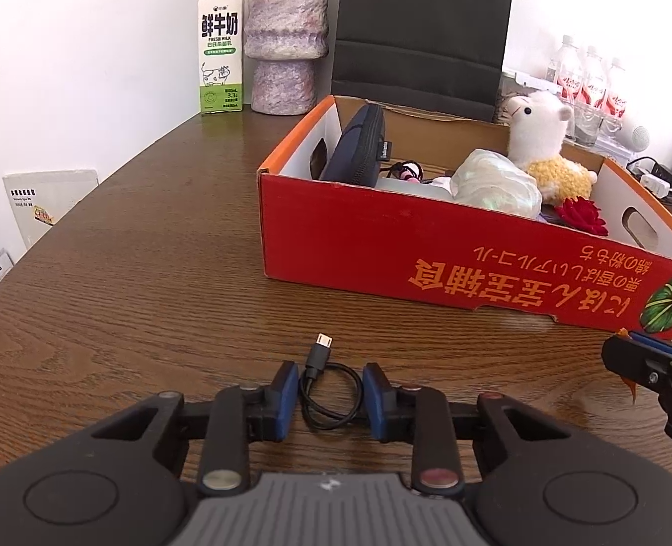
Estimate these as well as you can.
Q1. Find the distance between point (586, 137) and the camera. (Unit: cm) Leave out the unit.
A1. 46.5

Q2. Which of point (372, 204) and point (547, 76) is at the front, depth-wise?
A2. point (372, 204)

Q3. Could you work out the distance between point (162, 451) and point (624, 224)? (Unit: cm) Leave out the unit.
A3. 41.8

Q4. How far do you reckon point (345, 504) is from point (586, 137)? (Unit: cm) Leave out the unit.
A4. 62.8

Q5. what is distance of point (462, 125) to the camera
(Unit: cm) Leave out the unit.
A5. 35.4

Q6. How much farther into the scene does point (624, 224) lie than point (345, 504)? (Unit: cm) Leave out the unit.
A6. 24.5

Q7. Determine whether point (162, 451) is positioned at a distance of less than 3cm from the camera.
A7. no

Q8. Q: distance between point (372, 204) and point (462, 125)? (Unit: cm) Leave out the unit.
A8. 24.0

